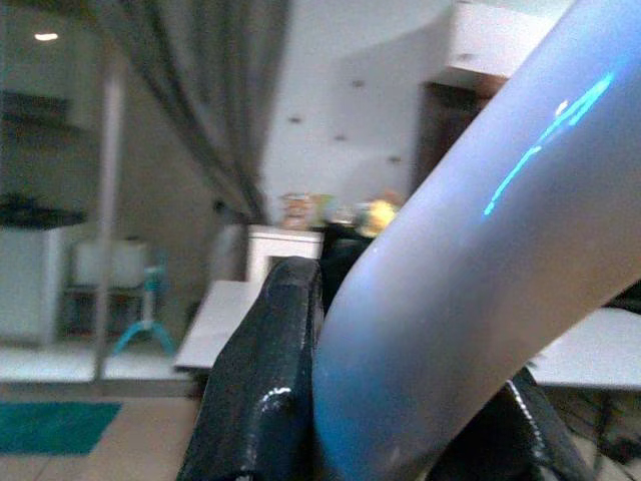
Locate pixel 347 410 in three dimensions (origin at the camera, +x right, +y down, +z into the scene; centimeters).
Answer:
(0.4, 2.5, 5.8)

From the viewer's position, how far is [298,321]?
0.07m

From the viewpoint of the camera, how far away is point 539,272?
0.178ft

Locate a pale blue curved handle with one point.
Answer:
(471, 302)

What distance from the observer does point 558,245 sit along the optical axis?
53 millimetres

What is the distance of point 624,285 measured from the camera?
57mm

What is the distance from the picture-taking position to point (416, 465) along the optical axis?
0.06 m

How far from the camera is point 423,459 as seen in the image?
59mm

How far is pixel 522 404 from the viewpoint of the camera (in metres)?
0.06

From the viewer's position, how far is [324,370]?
6.1 cm
